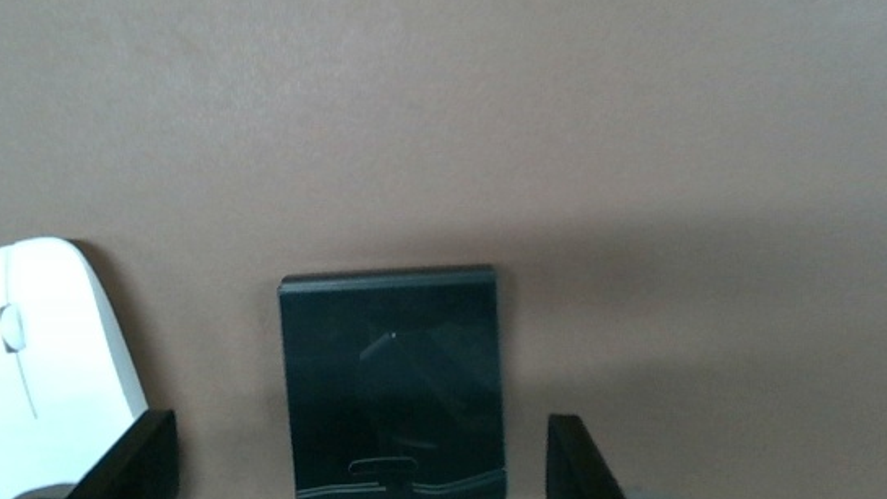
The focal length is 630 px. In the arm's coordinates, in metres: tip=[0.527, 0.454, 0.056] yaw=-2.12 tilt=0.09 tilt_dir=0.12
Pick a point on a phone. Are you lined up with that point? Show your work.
Phone: at (393, 394)
Where the gripper would land: (383, 375)
Error right in the picture ~ 0.003 m
Error up in the picture ~ -0.006 m
Picture right, in the arm's axes = (cos(yaw), sin(yaw)) = (cos(-2.12), sin(-2.12)) = (-0.522, -0.853)
Picture up, in the arm's axes = (-sin(yaw), cos(yaw)) = (0.853, -0.522)
Move = error right * picture right + error up * picture up = 0.003 * (-0.522, -0.853) + (-0.006) * (0.853, -0.522) = (-0.007, 0.001) m
Target = tip + move = (0.527, 0.454) + (-0.007, 0.001) = (0.520, 0.455) m
Distance to move = sqrt((-0.007)**2 + 0.001**2) = 0.007 m
Lined up (within 0.02 m)? 0.007 < 0.02, so yes
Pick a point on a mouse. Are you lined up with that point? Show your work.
Mouse: at (39, 369)
Where the gripper would land: (383, 375)
Error right in the picture ~ -0.109 m
Error up in the picture ~ 0.005 m
Picture right, in the arm's axes = (cos(yaw), sin(yaw)) = (cos(-2.12), sin(-2.12)) = (-0.522, -0.853)
Picture up, in the arm's axes = (-sin(yaw), cos(yaw)) = (0.853, -0.522)
Move = error right * picture right + error up * picture up = -0.109 * (-0.522, -0.853) + 0.005 * (0.853, -0.522) = (0.061, 0.090) m
Target = tip + move = (0.527, 0.454) + (0.061, 0.090) = (0.588, 0.544) m
Distance to move = sqrt(0.061**2 + 0.090**2) = 0.109 m
Lined up (within 0.02 m)? 0.109 >= 0.02, so no
